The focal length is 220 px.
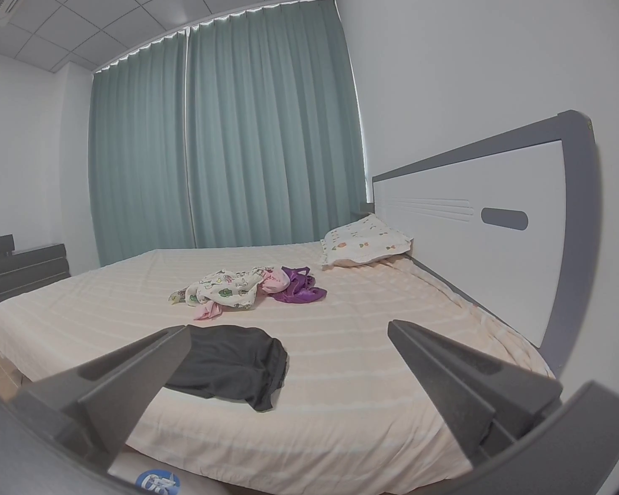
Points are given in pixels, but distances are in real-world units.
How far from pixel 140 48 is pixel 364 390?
11.774 feet

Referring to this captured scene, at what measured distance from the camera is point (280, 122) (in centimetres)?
177.7

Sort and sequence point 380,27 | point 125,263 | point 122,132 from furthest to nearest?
point 122,132 > point 125,263 > point 380,27

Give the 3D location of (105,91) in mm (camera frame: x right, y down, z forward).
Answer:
(-2609, -1957, 1607)

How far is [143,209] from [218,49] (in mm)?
1933

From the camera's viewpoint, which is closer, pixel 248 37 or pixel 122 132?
pixel 248 37

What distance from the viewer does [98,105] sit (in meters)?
1.648

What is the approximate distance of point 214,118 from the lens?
1.753 m

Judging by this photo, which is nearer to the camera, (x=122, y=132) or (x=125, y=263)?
(x=125, y=263)

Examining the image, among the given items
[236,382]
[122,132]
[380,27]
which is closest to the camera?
[236,382]

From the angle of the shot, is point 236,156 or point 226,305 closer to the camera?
point 226,305

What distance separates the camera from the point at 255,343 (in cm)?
47.8

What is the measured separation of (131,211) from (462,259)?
2.869 meters

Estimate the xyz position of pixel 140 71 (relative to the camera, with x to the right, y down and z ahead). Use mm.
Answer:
(-1952, -2032, 1573)

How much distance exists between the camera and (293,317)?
2.116 feet

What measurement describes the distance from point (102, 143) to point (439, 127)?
334.4 cm

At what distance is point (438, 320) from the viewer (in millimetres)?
546

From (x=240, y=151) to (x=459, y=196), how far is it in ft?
5.998

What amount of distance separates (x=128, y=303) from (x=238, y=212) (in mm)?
1399

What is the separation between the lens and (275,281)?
2.574ft

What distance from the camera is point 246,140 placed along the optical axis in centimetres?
181.5

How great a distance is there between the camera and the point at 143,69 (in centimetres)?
156.5

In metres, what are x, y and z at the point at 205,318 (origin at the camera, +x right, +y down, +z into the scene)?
(-0.324, 0.235, 0.638)
